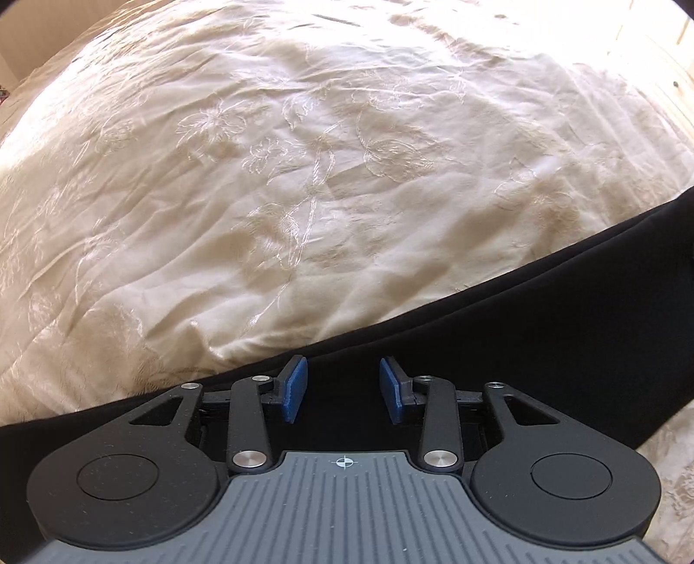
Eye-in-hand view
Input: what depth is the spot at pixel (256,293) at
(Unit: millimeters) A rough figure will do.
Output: 168 mm
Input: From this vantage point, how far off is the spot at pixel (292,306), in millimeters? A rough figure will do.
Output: 163 mm
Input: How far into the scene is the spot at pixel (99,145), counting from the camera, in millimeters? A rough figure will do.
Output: 236 mm
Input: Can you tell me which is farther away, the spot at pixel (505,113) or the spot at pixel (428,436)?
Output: the spot at pixel (505,113)
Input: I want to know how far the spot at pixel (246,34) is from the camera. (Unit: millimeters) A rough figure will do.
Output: 297 mm
